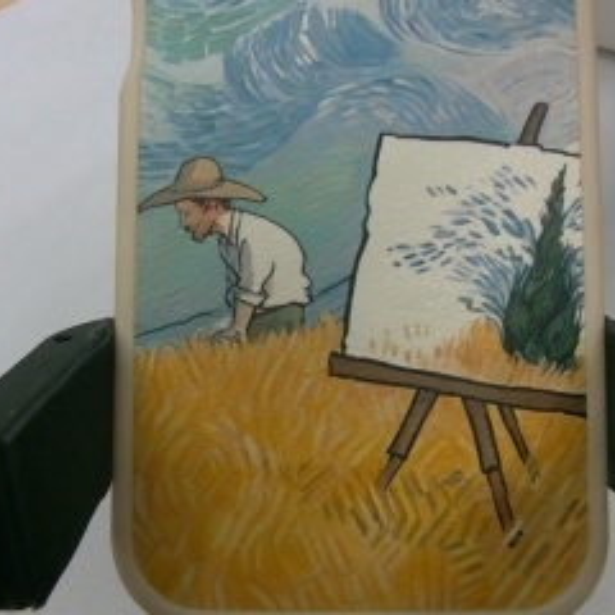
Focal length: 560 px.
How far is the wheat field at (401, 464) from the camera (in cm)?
8.3
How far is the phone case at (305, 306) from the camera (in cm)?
8.5
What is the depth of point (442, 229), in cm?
8.3
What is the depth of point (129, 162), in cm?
8.6
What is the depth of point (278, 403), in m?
0.081
